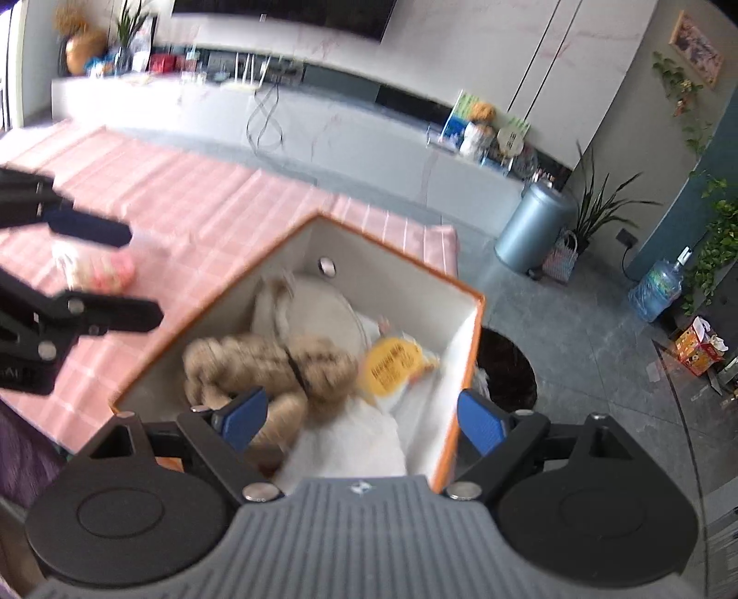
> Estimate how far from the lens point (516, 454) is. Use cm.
7.0cm
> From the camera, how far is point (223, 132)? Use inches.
58.1in
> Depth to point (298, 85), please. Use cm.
149.2cm
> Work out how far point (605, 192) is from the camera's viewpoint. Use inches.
59.3in
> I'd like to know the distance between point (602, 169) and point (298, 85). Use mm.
1694mm
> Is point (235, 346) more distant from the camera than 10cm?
Yes
